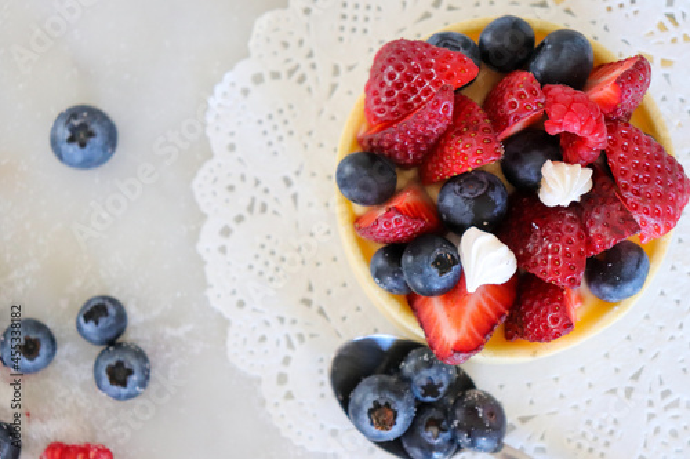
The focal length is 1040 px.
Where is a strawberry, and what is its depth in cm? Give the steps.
Location: (462, 317)
Edges: (425, 335), (516, 292)
Size in the image = √((516 − 425)² + (335 − 292)²) = 101 px
Actual size ≈ 2.2 cm
Distance = focal length × actual size / size in the image = 1040 × 2.2 / 101 = 22.7 cm
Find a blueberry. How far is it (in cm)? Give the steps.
Location: (472, 201)
Edges: (439, 210), (507, 193)
Size in the image = √((507 − 439)² + (210 − 193)²) = 70 px
Actual size ≈ 1.5 cm
Distance = focal length × actual size / size in the image = 1040 × 1.5 / 70 = 22.3 cm
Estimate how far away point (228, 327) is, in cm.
26.7
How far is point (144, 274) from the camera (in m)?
0.270
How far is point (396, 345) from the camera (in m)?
0.258
